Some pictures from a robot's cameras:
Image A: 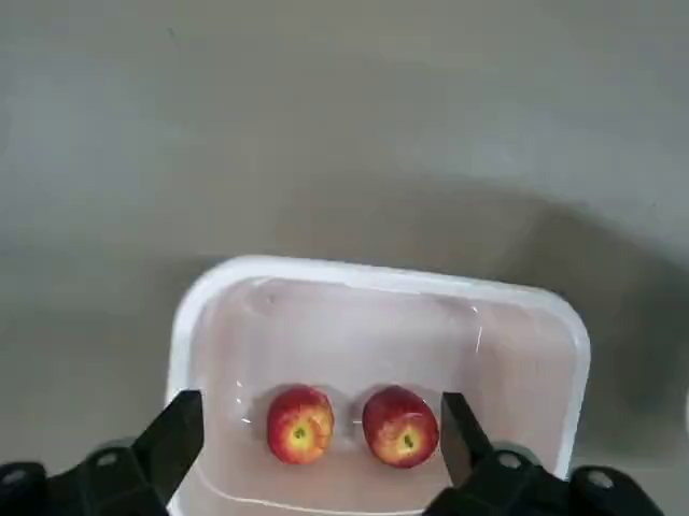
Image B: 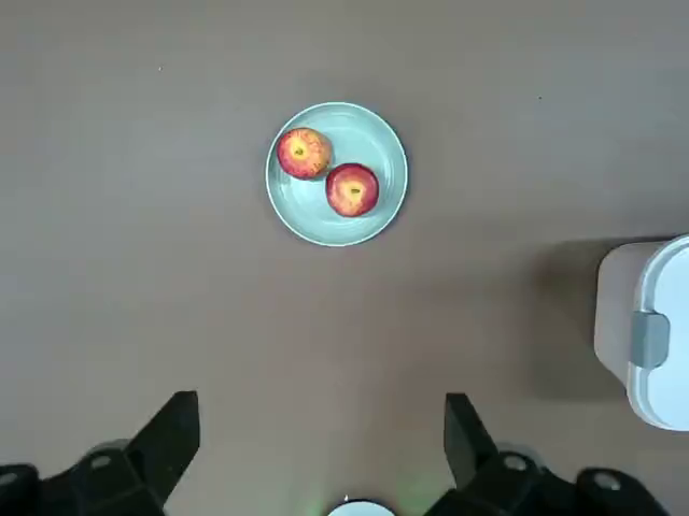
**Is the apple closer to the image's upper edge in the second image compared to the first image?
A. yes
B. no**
A.

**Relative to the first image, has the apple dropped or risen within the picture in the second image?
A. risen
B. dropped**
A.

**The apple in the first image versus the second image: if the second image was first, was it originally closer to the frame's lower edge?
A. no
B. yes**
A.

